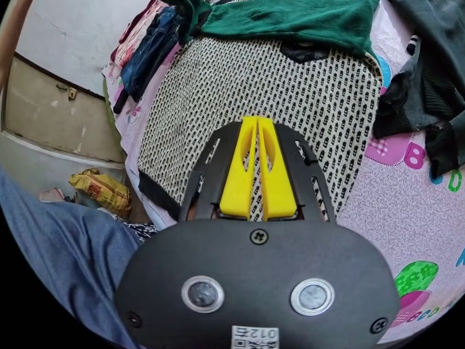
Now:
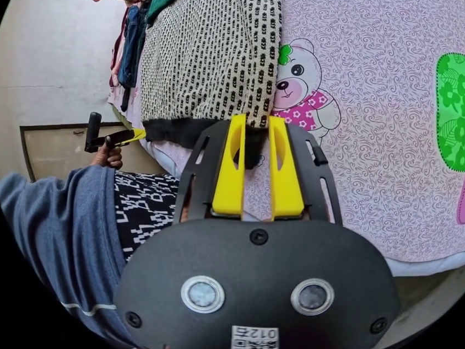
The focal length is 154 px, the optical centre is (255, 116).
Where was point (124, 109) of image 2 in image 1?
[115, 111]
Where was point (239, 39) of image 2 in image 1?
hidden
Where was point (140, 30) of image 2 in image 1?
[167, 40]
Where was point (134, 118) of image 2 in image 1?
[126, 137]
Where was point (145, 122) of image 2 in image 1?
[143, 174]
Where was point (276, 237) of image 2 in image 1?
on the gripper
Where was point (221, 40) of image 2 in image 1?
hidden
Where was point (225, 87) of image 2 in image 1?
hidden
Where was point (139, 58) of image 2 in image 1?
[154, 71]
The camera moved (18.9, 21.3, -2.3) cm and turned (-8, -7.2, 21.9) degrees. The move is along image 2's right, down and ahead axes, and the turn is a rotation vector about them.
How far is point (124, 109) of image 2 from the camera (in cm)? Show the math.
Match in image 1: (115, 111)
Lens distortion: too large to triangulate
Depth by eye ≈ 82.4 cm
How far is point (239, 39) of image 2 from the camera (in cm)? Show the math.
Match in image 1: hidden, so can't triangulate
Depth by eye ≈ 26.5 cm
